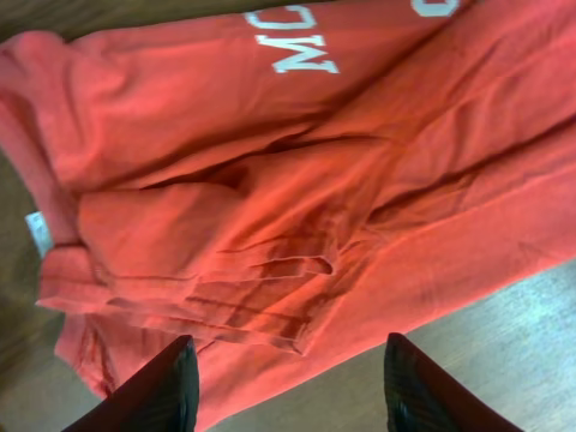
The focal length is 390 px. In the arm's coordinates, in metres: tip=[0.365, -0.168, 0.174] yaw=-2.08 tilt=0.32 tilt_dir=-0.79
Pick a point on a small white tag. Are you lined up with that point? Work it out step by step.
Small white tag: at (35, 221)
Spot straight below the gripper: (269, 230)
Offset right in the image ≈ -0.154 m
Offset up in the image ≈ 0.006 m
Image right, in the arm's axes = (cos(yaw), sin(yaw)) = (cos(-2.08), sin(-2.08)) = (-0.487, -0.873)
Image up, in the arm's axes = (-sin(yaw), cos(yaw)) = (0.873, -0.487)
Move = offset right × image right + offset up × image up = -0.154 × (-0.487, -0.873) + 0.006 × (0.873, -0.487) = (0.080, 0.132) m
New position = tip + move = (0.365, -0.168) + (0.080, 0.132) = (0.445, -0.036) m
Length of the move = √(0.080² + 0.132²) = 0.154 m
Lined up (within 0.02 m)? 0.154 ≥ 0.02, so no
